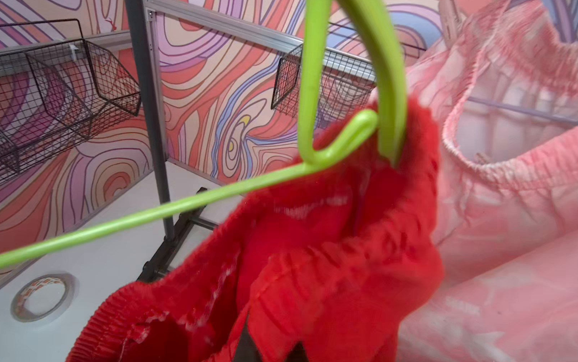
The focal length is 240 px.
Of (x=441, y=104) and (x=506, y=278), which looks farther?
(x=441, y=104)

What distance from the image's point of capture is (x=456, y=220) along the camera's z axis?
308mm

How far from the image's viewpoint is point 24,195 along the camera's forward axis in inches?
19.13

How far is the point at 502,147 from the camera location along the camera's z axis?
0.924 ft

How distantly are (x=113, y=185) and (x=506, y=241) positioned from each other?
0.889m

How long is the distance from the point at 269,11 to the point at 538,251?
587mm

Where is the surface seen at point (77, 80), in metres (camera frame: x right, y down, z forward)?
(-0.478, -0.211, 0.500)

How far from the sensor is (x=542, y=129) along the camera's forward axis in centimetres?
24.8

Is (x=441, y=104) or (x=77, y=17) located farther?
(x=77, y=17)

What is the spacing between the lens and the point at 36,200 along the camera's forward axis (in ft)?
1.682

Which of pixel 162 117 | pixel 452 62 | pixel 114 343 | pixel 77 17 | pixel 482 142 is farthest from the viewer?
pixel 162 117

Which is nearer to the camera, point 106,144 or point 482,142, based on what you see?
point 482,142

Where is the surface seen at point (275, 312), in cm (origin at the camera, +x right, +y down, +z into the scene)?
(-0.5, 4.0, 7.8)

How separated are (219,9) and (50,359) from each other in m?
0.758

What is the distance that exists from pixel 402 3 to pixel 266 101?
13.87 inches

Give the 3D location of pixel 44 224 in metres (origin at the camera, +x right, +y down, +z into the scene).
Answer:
(-0.614, 0.103, 0.548)

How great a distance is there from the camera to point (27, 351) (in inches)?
15.45

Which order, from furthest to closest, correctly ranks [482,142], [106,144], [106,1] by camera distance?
[106,144] > [106,1] > [482,142]

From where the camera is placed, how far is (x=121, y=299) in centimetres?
13.6

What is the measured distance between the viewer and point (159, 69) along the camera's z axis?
69.8cm

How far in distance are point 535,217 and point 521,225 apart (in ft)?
0.042

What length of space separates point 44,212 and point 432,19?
3.093ft

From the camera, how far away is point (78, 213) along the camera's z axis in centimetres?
62.6
